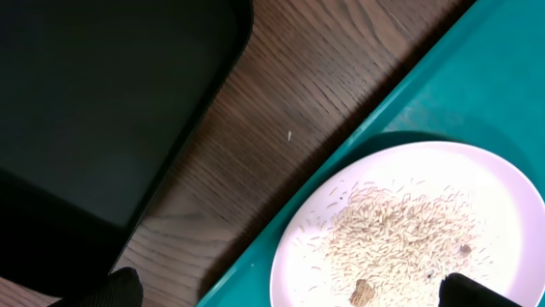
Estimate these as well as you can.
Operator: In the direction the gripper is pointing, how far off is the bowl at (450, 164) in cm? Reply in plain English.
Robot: To be level with the bowl, the gripper must still advance 10 centimetres.
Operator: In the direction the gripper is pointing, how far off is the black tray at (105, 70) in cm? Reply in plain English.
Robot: To be level with the black tray, the gripper must still advance 11 centimetres.
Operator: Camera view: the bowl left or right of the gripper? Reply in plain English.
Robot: To bring the tool in line with the bowl, nudge it right.
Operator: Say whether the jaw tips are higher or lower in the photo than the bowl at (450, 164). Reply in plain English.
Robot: The jaw tips are lower in the photo.
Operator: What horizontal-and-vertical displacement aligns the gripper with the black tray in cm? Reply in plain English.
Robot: To line the gripper up with the black tray, it should move 10 centimetres left and 5 centimetres up.
